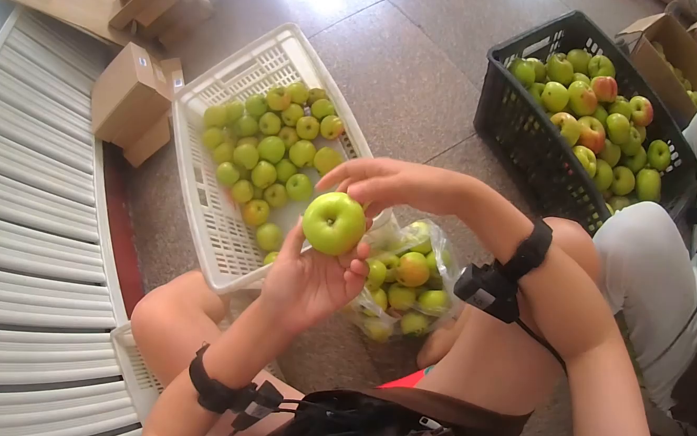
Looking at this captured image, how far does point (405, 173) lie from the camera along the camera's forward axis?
277 mm

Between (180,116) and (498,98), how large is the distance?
73.3cm

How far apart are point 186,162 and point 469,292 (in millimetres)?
629

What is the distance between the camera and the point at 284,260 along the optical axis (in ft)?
1.00

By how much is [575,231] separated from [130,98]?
1.17m

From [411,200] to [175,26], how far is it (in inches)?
58.40

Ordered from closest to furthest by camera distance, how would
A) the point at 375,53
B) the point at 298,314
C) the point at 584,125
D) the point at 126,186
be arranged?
the point at 298,314
the point at 584,125
the point at 375,53
the point at 126,186

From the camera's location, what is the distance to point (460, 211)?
27.6 cm

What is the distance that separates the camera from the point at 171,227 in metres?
0.96

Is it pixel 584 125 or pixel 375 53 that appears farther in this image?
pixel 375 53

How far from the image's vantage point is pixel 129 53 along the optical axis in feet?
2.88

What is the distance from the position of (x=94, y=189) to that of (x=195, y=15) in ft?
3.10

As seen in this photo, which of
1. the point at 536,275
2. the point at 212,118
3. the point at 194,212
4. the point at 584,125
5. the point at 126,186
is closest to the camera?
the point at 536,275

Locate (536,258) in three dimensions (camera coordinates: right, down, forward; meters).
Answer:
(0.168, 0.036, 0.251)

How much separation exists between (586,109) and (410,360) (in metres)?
0.67

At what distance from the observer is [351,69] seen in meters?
0.92

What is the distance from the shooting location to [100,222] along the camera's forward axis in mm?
756

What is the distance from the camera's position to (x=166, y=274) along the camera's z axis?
89.9 cm

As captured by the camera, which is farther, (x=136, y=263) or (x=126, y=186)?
(x=126, y=186)

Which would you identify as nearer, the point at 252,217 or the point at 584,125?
the point at 584,125

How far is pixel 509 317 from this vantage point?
28.0 cm

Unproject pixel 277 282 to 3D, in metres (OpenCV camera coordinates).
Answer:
(-0.067, 0.061, 0.295)

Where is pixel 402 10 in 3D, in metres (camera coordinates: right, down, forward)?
(0.200, -0.707, 0.931)
